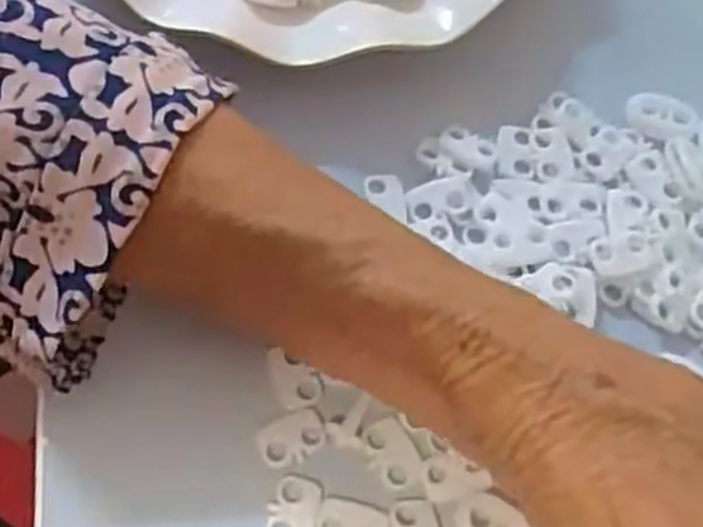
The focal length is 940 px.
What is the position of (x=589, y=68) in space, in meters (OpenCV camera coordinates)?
(0.077, -0.064, 0.312)

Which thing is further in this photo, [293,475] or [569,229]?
[569,229]

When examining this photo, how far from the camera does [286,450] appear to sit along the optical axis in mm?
262

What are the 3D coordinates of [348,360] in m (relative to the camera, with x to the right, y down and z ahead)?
(-0.002, 0.022, 0.230)

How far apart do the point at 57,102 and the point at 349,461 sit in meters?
0.122

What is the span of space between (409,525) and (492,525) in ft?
0.069

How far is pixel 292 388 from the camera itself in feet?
0.882

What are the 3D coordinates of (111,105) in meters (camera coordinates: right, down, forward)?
(-0.060, -0.039, 0.229)

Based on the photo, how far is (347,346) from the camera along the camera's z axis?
227 millimetres

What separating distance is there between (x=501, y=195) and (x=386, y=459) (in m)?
0.087

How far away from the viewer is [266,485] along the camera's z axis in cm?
25.9

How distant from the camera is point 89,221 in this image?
0.759 feet

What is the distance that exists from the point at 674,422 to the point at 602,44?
6.31 inches

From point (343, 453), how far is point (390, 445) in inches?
0.50

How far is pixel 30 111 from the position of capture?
0.749 feet

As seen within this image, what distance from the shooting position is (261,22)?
0.288 metres

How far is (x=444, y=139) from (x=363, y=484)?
106mm

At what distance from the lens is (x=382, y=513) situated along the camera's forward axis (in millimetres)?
260

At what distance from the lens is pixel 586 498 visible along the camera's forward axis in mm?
195
